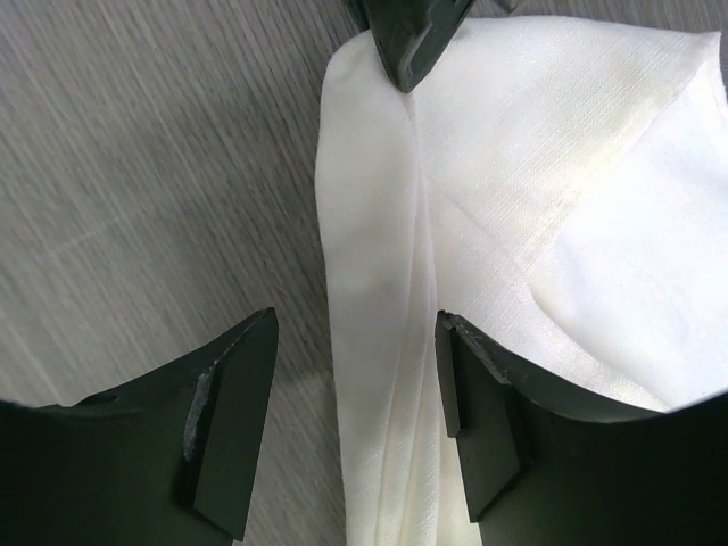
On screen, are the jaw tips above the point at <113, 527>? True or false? True.
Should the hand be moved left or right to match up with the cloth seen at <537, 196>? right
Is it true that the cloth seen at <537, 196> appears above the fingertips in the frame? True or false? True.
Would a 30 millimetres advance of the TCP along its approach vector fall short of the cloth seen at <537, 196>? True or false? True.
